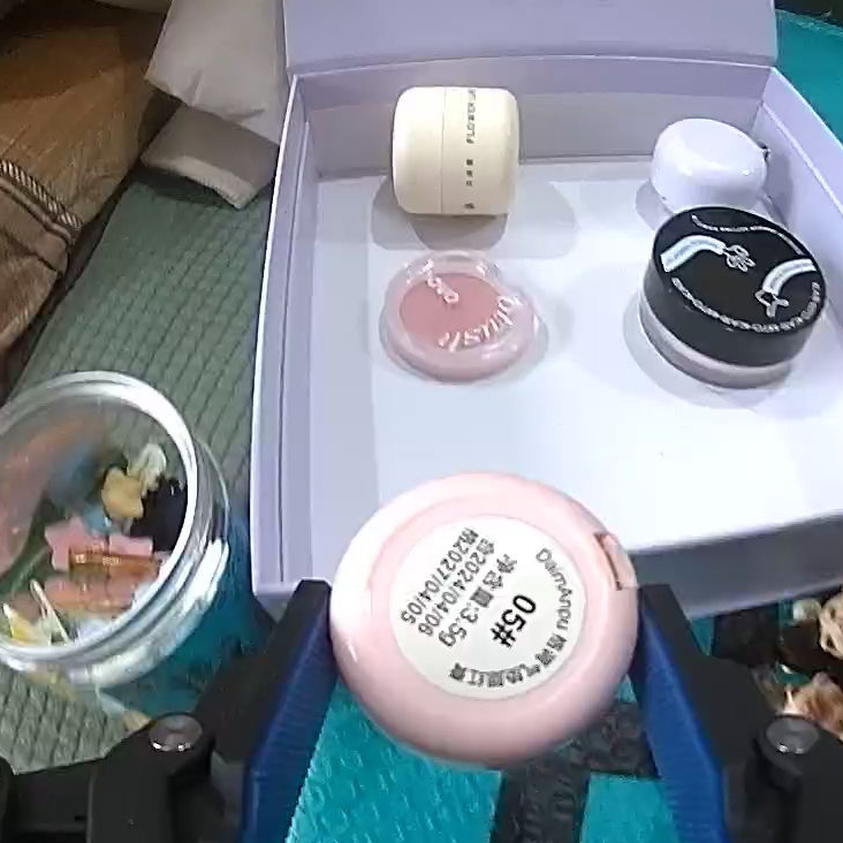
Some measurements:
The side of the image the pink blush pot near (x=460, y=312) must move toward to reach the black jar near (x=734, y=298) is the right.
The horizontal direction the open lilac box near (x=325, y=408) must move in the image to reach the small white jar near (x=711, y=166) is right.
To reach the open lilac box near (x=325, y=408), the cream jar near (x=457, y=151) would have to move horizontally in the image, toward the left.
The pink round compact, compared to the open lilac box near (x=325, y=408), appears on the right side in the image.
